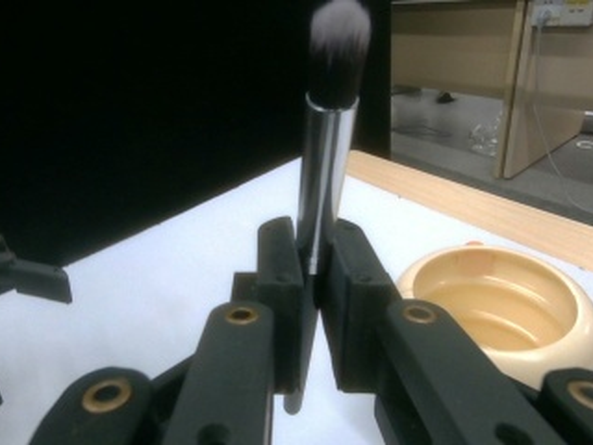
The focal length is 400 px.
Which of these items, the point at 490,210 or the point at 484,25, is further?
the point at 484,25

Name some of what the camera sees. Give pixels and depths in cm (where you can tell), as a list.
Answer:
- brush (325, 158)
- holder (504, 314): 27.0 cm

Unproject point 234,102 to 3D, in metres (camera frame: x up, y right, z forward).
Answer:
(0.319, -0.167, 1.065)

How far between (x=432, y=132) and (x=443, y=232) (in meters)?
1.968

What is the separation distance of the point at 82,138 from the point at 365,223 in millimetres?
723

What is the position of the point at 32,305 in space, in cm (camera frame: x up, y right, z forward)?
(-9.0, -28.7, 41.5)

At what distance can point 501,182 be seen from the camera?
1.741 m

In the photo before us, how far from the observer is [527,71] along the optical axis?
148.7cm

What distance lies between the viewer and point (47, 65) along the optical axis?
78.9 cm

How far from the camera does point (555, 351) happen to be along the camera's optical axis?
0.620 feet

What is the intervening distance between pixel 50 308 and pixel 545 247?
1.679 ft

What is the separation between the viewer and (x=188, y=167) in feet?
3.446

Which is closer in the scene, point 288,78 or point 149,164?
point 149,164

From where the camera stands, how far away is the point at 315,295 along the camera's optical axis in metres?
0.095

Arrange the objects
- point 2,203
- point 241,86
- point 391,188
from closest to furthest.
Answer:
point 391,188
point 2,203
point 241,86

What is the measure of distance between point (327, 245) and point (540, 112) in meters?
1.888

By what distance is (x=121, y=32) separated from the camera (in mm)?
850

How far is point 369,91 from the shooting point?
1332 mm
